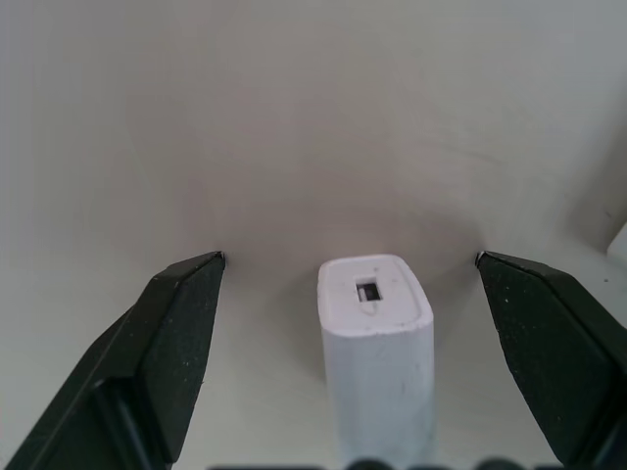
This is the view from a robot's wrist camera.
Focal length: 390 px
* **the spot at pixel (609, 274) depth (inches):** 4.2
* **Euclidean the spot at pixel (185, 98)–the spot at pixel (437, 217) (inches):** 2.7
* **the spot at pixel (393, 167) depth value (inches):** 3.8
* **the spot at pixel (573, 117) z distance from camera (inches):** 3.6
